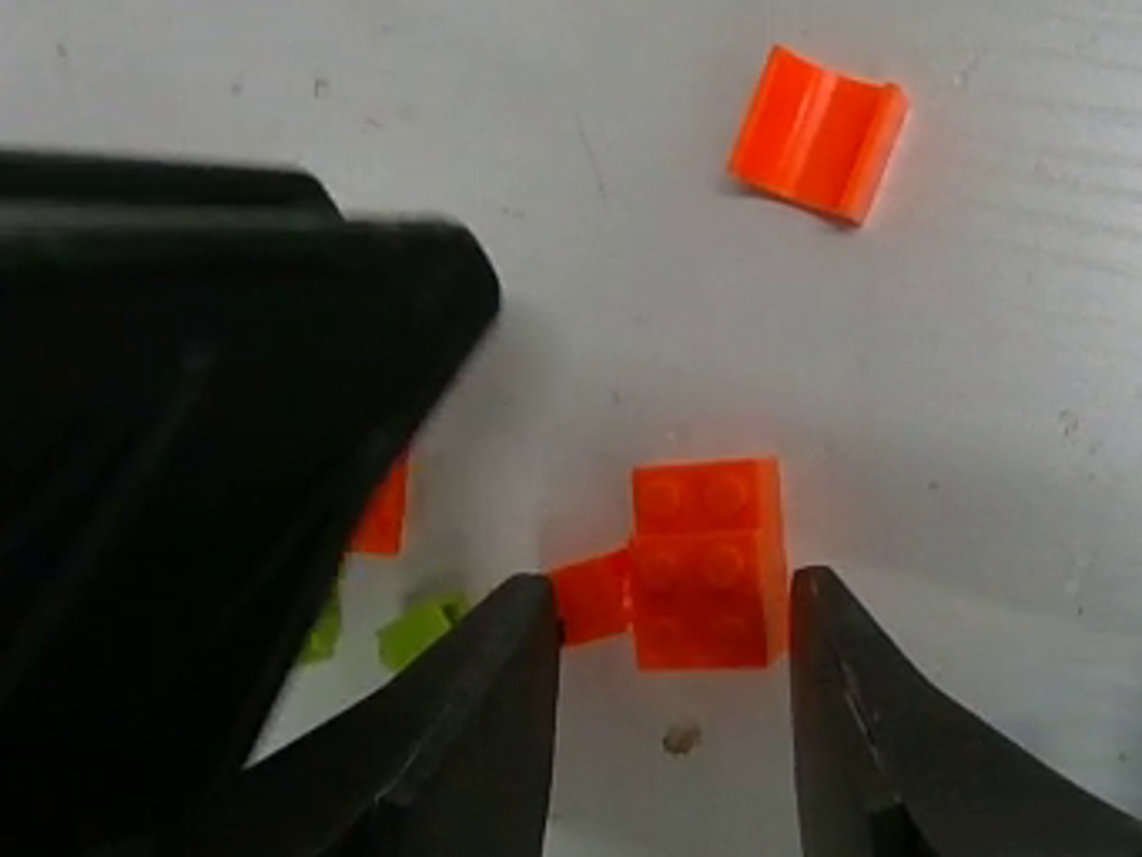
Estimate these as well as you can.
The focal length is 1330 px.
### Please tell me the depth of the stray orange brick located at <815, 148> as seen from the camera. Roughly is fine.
Looks like 0.15 m.

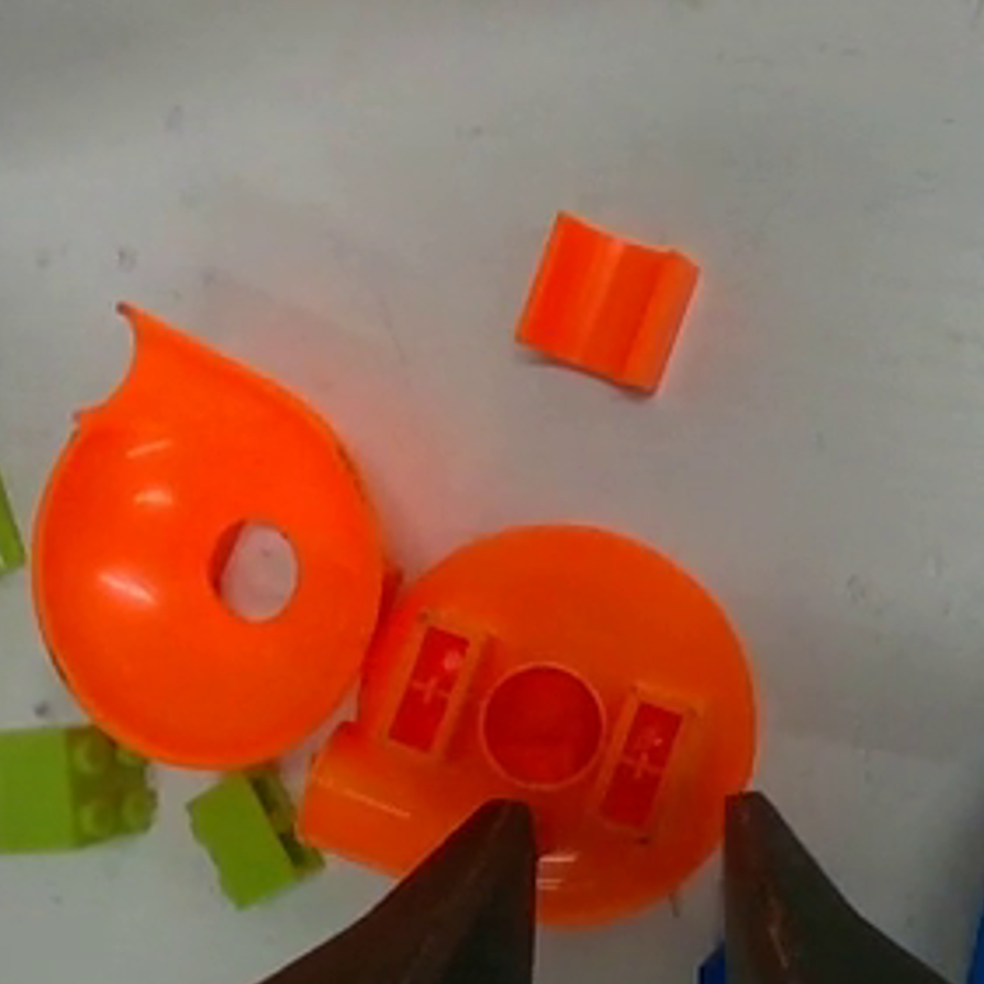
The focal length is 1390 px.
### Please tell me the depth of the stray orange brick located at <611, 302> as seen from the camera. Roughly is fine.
Looks like 0.16 m.

